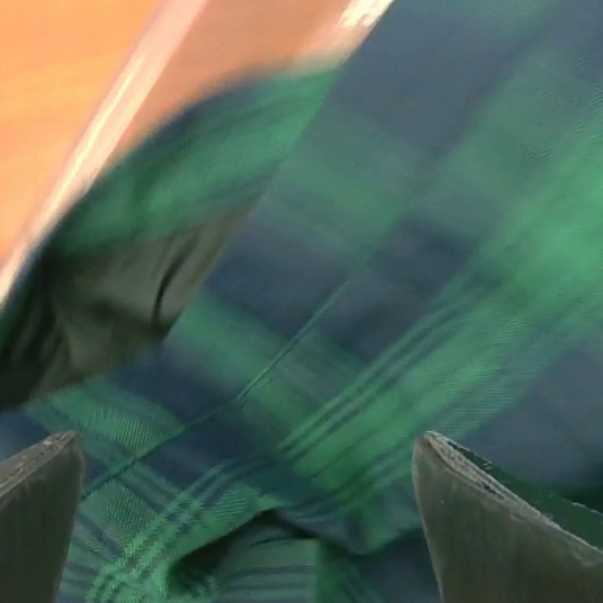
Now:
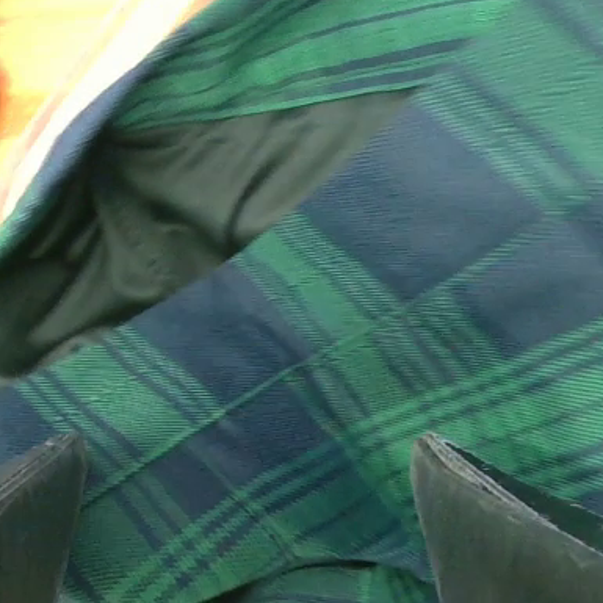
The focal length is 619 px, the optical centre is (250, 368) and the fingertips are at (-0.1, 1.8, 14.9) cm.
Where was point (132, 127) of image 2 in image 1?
[74, 254]
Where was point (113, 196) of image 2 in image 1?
[66, 311]
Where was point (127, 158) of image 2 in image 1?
[74, 273]
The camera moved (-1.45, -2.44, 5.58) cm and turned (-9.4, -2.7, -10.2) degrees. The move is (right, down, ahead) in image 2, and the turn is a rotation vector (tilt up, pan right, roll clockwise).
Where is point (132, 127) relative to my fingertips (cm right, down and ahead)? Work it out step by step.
In image 1: (74, 254)
Lens distortion: small
Corrected for the turn = (74, 254) rotated by (9.4, 2.7, 10.2) degrees = (130, 119)
Disparity in y = 119 − 127 = -8 px, too small to triangulate
Depth by eye ≈ 22.0 cm
Right of the camera = (x − centre x) × depth / focal length = (132 − 250) × 22.0 / 619 = -4.2 cm
Down from the camera = (y − centre y) × depth / focal length = (127 − 368) × 22.0 / 619 = -8.6 cm
From the fingertips = (right, down, depth) − fingertips = (-4.2, -8.6, 22.0) − (-0.1, 1.8, 14.9) = (-4.1, -10.4, 7.1) cm
Would the fingertips close on that exact spot? no
